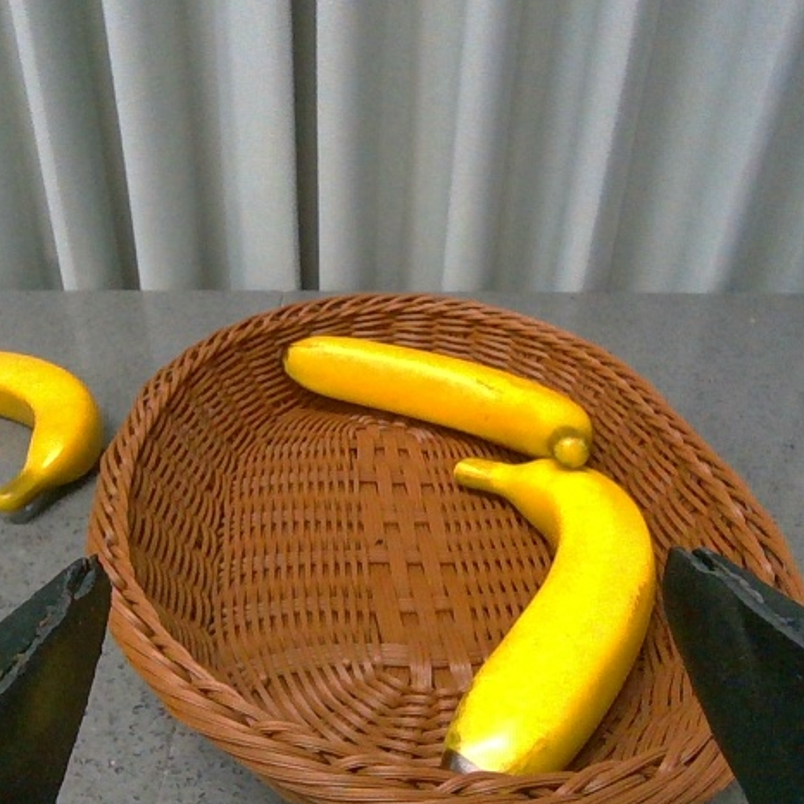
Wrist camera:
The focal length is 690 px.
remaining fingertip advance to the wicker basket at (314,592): 0.142 m
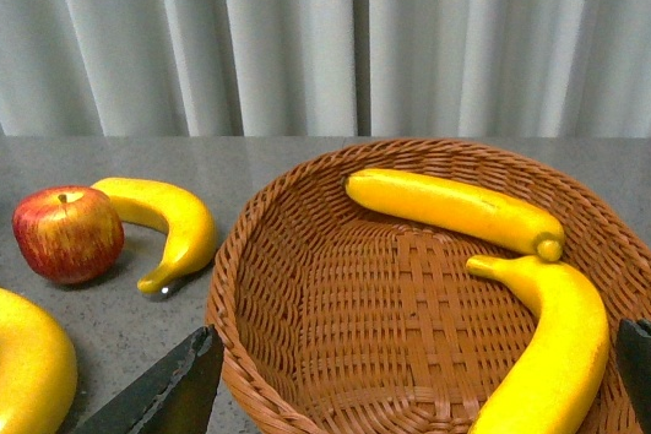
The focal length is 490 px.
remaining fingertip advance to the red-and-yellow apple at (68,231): 0.217 m
